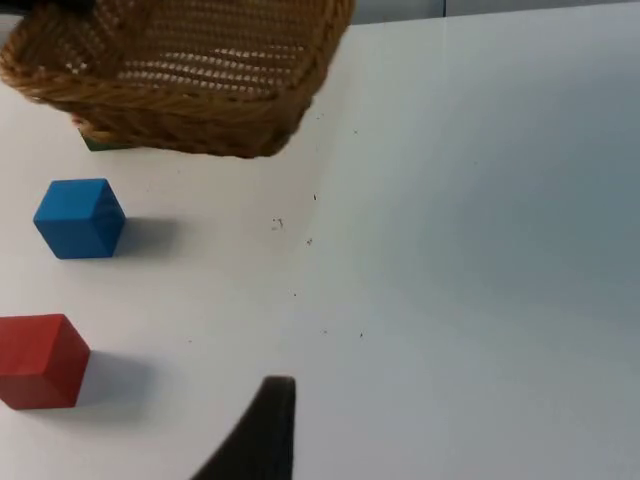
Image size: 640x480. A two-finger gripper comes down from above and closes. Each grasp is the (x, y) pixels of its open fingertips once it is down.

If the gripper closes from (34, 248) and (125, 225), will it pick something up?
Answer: Yes

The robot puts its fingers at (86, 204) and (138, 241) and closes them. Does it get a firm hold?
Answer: No

